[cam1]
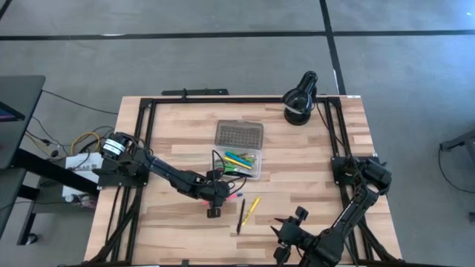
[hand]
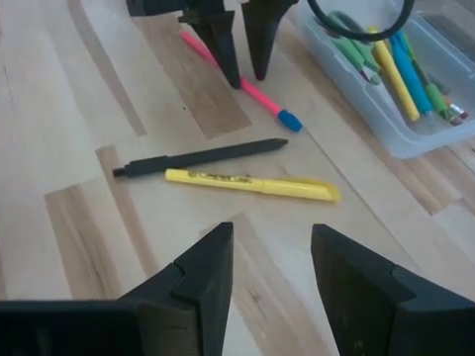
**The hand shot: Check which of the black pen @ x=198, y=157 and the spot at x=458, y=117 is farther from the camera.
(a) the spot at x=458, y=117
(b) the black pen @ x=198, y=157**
a

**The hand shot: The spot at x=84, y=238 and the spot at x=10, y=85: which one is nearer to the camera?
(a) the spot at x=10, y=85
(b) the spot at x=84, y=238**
b

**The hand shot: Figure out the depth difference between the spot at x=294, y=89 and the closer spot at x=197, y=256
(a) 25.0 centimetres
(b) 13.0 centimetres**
a

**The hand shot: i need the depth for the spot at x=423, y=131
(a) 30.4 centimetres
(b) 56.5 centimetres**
a

